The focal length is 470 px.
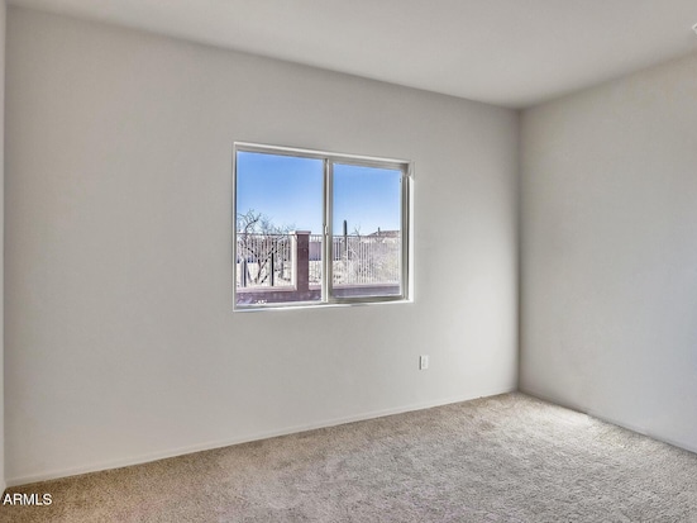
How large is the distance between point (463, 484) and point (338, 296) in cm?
156

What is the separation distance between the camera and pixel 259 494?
247cm

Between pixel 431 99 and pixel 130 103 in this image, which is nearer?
pixel 130 103

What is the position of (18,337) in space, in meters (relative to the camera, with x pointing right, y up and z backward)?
(-1.76, -0.40, -2.58)

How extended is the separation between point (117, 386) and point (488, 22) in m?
2.98

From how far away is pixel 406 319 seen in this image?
3742 millimetres

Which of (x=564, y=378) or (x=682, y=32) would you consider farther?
(x=564, y=378)

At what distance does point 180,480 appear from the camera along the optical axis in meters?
2.63

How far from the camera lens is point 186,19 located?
106 inches

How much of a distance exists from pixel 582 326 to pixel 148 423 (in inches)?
127

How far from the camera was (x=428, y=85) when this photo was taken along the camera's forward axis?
366 cm

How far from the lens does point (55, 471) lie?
2.66 meters

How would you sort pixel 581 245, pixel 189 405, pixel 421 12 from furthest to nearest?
pixel 581 245 → pixel 189 405 → pixel 421 12

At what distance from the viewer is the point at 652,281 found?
316 cm

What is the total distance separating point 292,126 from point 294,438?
2.15m

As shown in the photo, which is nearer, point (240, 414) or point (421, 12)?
point (421, 12)

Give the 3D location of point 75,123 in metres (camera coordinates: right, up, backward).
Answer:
(-1.53, 0.77, -2.70)

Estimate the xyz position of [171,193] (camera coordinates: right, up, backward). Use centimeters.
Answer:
(-108, 42, -293)

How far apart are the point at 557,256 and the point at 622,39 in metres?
1.73

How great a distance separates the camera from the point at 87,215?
2734mm

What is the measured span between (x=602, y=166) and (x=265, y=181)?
2.53 meters

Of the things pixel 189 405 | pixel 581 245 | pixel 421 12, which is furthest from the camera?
pixel 581 245

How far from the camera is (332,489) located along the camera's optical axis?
251cm
